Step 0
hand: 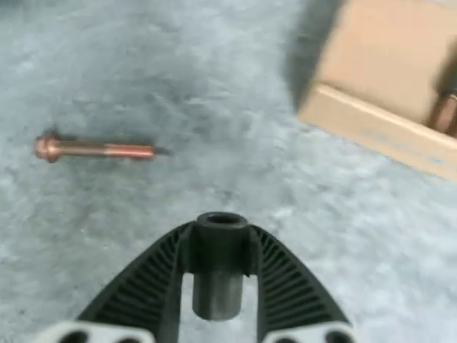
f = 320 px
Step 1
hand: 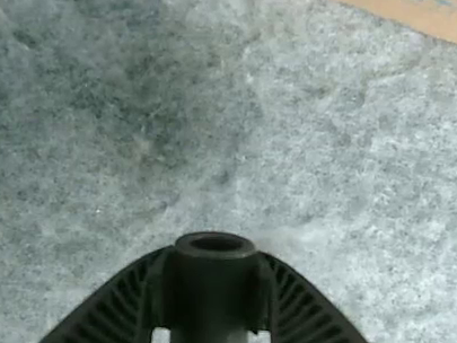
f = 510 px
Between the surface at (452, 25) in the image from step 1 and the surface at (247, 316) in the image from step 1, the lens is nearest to the surface at (247, 316) in the image from step 1.
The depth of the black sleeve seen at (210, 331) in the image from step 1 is 11.6 cm.
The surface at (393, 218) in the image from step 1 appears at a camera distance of 19.1 cm.
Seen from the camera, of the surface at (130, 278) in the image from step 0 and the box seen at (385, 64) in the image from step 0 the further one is the box seen at (385, 64) in the image from step 0.
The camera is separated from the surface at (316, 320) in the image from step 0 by 8.1 cm.
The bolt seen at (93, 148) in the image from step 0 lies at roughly 21.1 cm from the camera.
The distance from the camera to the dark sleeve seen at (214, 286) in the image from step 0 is 11.8 cm.
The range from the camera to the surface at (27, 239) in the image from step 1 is 18.8 cm.
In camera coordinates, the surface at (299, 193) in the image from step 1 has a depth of 19.0 cm.
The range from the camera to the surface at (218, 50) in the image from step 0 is 23.5 cm.
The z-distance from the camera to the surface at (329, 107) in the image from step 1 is 19.4 cm.
